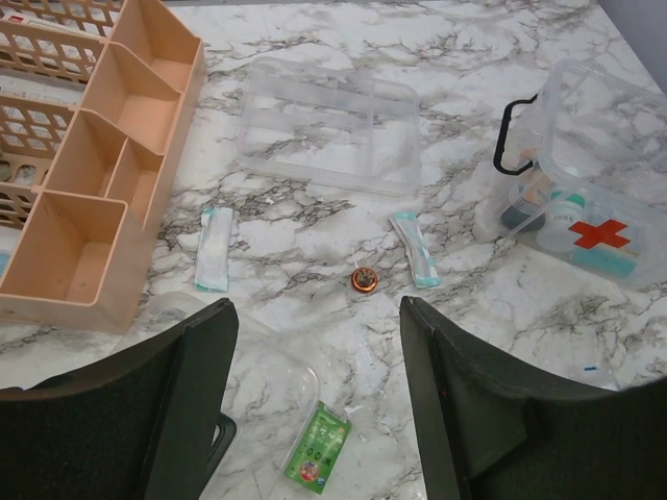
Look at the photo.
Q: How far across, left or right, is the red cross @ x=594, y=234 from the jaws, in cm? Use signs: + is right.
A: 27.4
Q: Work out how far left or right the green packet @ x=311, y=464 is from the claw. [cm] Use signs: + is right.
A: -1.4
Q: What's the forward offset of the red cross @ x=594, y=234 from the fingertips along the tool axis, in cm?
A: 20.0
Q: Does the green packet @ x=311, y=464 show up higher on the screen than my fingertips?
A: no
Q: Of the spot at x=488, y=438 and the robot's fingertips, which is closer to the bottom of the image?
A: the spot at x=488, y=438
